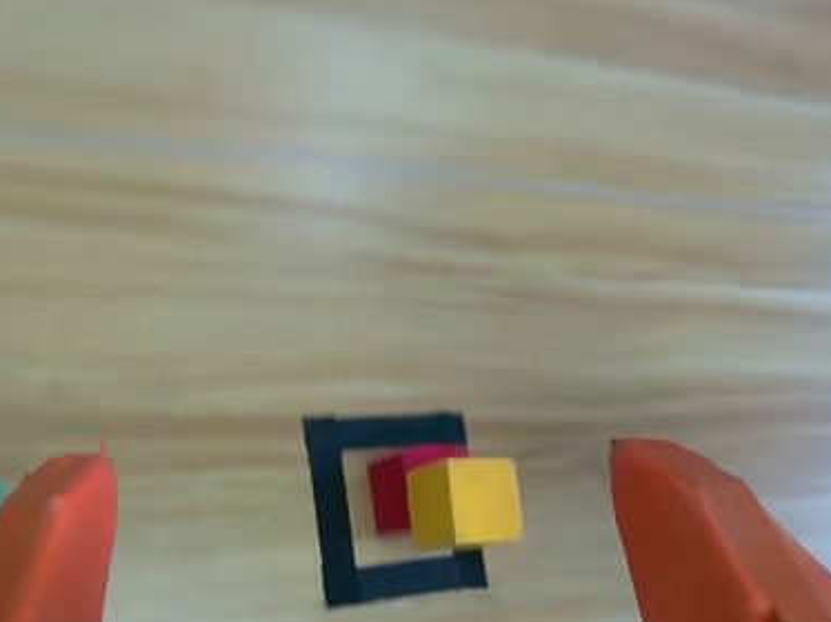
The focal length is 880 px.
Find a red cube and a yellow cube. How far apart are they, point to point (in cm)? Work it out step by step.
Red cube: at (389, 472), depth ≈ 46.6 cm
Yellow cube: at (463, 500), depth ≈ 41.2 cm
Gap across the image ≈ 3.2 cm
Depth gap = 46.6 − 41.2 = 5.4 cm
Distance = √(gap across the image² + depth gap²) = √(3.2² + 5.4²) = 6.3 cm
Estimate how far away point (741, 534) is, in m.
0.106
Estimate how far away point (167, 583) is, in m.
0.429
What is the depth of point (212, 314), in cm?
46.9
